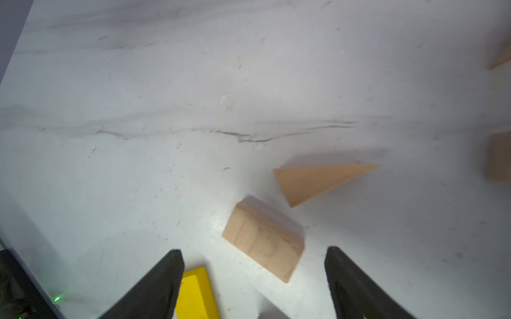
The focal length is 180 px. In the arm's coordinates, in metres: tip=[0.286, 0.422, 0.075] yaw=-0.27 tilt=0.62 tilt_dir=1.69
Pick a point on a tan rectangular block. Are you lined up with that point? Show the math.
Tan rectangular block: at (262, 239)
Spot straight below the gripper: (268, 234)
Gap right in the picture ≈ -0.005 m
Gap up in the picture ≈ -0.004 m
Picture right, in the arm's axes = (cos(yaw), sin(yaw)) = (cos(-0.27), sin(-0.27)) = (0.964, -0.267)
Picture up, in the arm's axes = (-sin(yaw), cos(yaw)) = (0.267, 0.964)
Move = gap right × picture right + gap up × picture up = -0.005 × (0.964, -0.267) + (-0.004) × (0.267, 0.964) = (-0.006, -0.003) m
Target = tip + move = (0.286, 0.422) + (-0.006, -0.003) = (0.280, 0.419) m
Length of the move = √((-0.006)² + (-0.003)²) = 0.007 m
Lined up (within 0.02 m)? 0.007 < 0.02, so yes
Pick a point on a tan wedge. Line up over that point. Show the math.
Tan wedge: at (317, 180)
Spot straight below the gripper: (268, 234)
Gap right in the picture ≈ 0.035 m
Gap up in the picture ≈ 0.038 m
Picture right, in the arm's axes = (cos(yaw), sin(yaw)) = (cos(-0.27), sin(-0.27)) = (0.964, -0.267)
Picture up, in the arm's axes = (-sin(yaw), cos(yaw)) = (0.267, 0.964)
Move = gap right × picture right + gap up × picture up = 0.035 × (0.964, -0.267) + 0.038 × (0.267, 0.964) = (0.044, 0.027) m
Target = tip + move = (0.286, 0.422) + (0.044, 0.027) = (0.330, 0.449) m
Length of the move = √(0.044² + 0.027²) = 0.052 m
Lined up already (within 0.02 m)? 0.052 ≥ 0.02, so no
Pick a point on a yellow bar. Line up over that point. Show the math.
Yellow bar: at (196, 296)
Spot straight below the gripper: (268, 234)
Gap right in the picture ≈ -0.062 m
Gap up in the picture ≈ -0.053 m
Picture right, in the arm's axes = (cos(yaw), sin(yaw)) = (cos(-0.27), sin(-0.27)) = (0.964, -0.267)
Picture up, in the arm's axes = (-sin(yaw), cos(yaw)) = (0.267, 0.964)
Move = gap right × picture right + gap up × picture up = -0.062 × (0.964, -0.267) + (-0.053) × (0.267, 0.964) = (-0.074, -0.035) m
Target = tip + move = (0.286, 0.422) + (-0.074, -0.035) = (0.212, 0.387) m
Length of the move = √((-0.074)² + (-0.035)²) = 0.082 m
Lined up already (within 0.02 m)? 0.082 ≥ 0.02, so no
